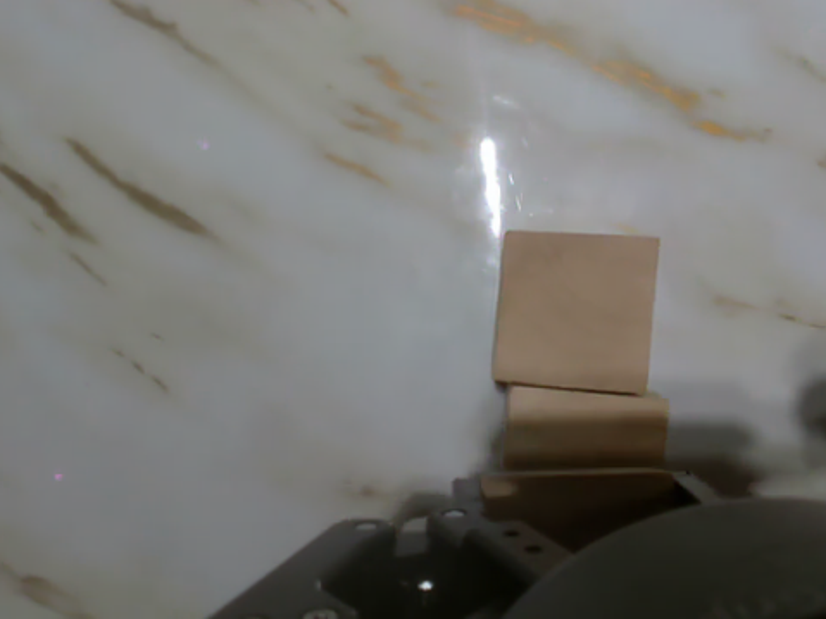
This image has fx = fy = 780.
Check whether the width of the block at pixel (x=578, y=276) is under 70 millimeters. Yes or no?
Yes

